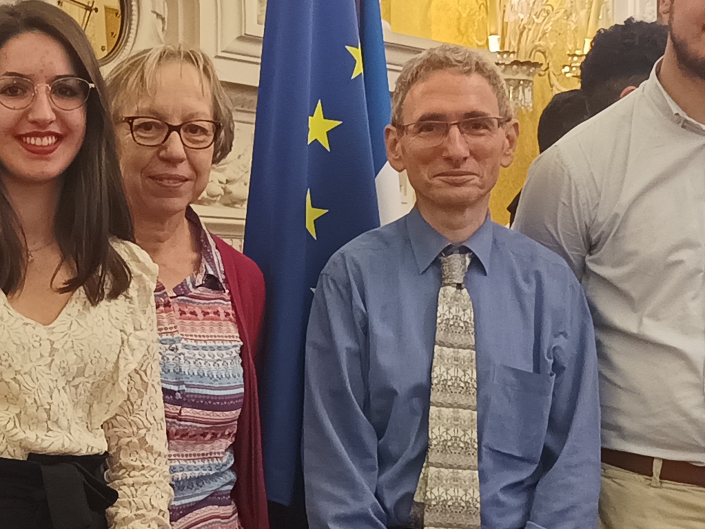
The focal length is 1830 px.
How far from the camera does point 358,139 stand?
3256 mm

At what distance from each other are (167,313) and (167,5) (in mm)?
2787

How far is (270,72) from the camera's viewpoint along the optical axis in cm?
330

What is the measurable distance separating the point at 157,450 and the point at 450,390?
20.1 inches

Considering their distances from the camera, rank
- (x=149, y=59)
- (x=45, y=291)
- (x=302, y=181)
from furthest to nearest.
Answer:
(x=302, y=181) → (x=149, y=59) → (x=45, y=291)

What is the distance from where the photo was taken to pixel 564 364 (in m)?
2.59

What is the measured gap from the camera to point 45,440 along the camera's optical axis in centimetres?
208

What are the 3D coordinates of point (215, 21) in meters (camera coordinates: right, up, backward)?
(-0.38, 0.66, -5.00)

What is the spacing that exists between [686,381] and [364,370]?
1.48 feet

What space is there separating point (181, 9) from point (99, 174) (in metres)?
2.87

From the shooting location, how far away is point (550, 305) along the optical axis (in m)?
2.60

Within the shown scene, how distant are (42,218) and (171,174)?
0.30m

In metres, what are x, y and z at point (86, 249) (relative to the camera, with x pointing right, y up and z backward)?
(-0.32, 0.02, -2.17)

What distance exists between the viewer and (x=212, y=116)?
2.54 metres

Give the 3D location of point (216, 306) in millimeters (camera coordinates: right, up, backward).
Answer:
(-183, -56, -2437)

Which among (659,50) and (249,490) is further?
(659,50)

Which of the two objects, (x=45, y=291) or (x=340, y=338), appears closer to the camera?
(x=45, y=291)

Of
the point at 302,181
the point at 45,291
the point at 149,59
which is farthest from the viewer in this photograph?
the point at 302,181

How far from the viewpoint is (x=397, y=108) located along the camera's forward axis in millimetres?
2675

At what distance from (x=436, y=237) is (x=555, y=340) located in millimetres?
217

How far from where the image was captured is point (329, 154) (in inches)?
127

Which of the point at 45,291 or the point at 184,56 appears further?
the point at 184,56

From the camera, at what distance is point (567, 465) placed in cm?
255
